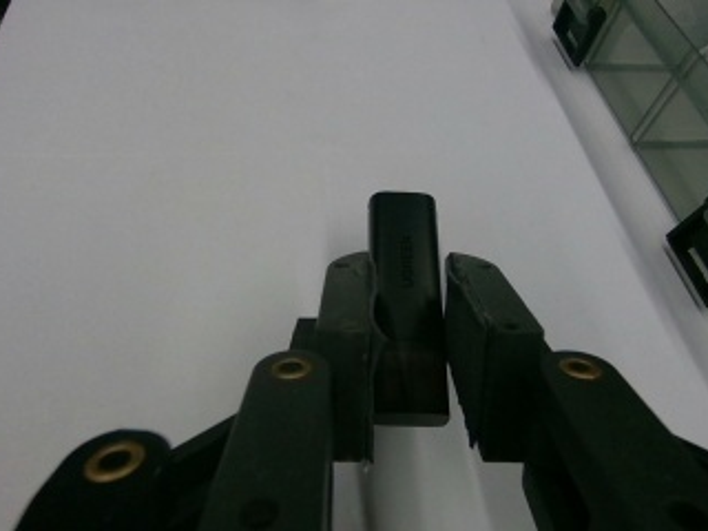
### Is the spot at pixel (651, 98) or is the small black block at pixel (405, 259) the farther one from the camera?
The spot at pixel (651, 98)

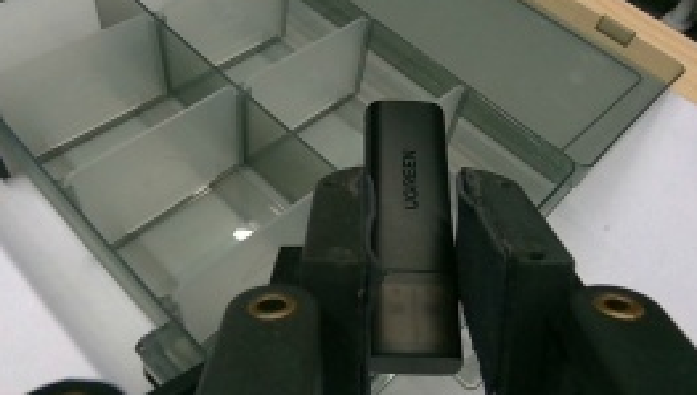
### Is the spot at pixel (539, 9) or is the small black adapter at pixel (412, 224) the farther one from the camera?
The spot at pixel (539, 9)

